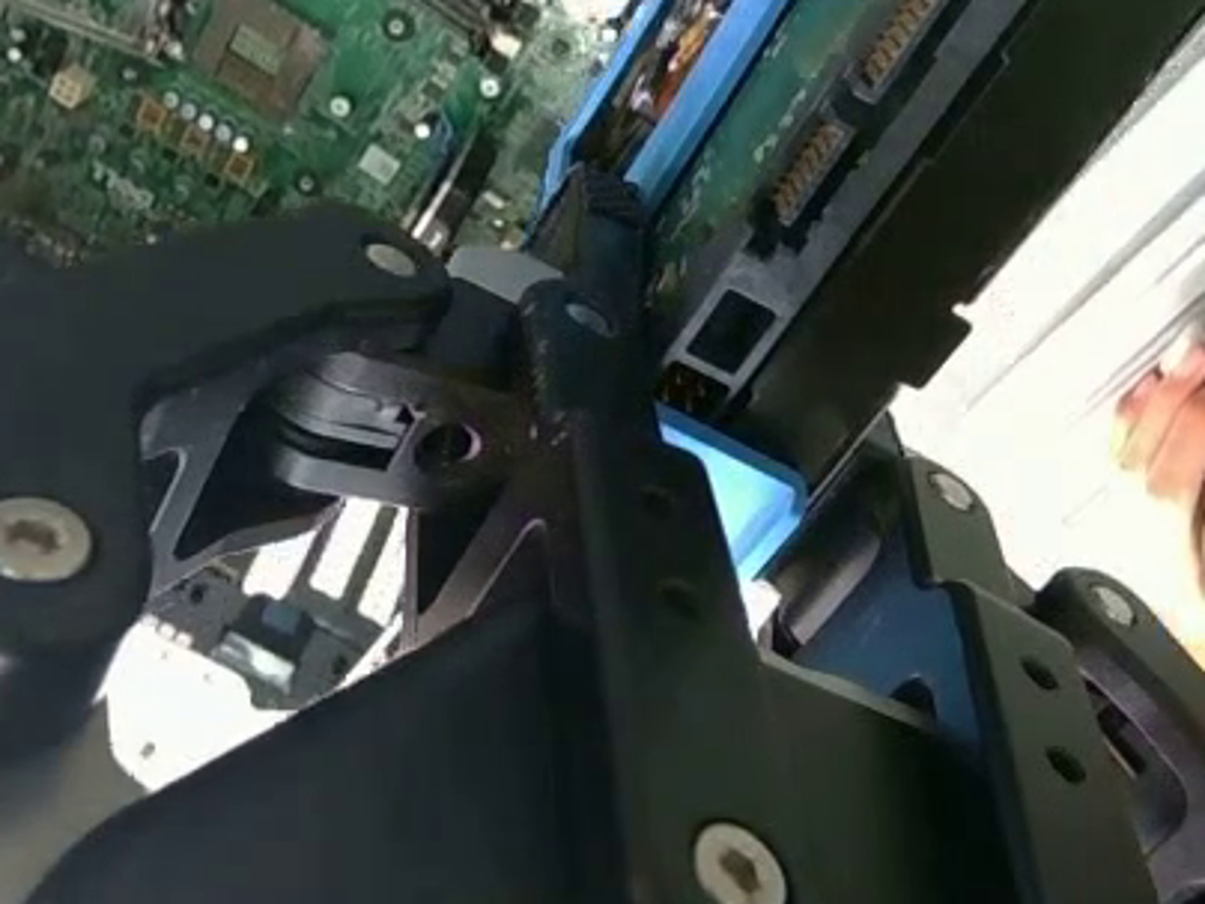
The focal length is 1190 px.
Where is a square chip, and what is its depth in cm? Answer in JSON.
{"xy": [263, 52], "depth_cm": 42.7}
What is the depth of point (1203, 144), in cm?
43.0
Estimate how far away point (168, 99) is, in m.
0.435
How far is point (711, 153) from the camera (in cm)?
13.9
